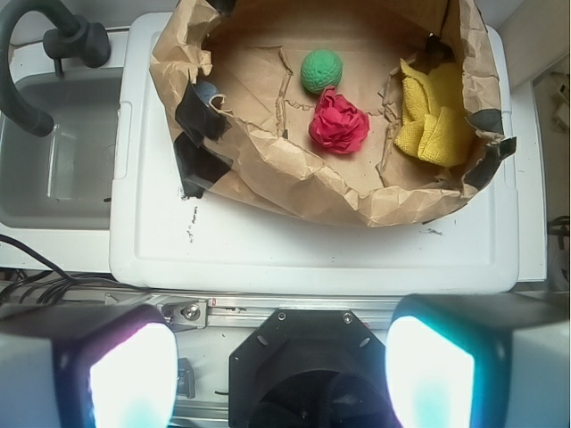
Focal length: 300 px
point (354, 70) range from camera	292 millimetres
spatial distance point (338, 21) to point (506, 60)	190 millimetres
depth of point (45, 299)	285 millimetres
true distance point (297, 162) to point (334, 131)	94 millimetres
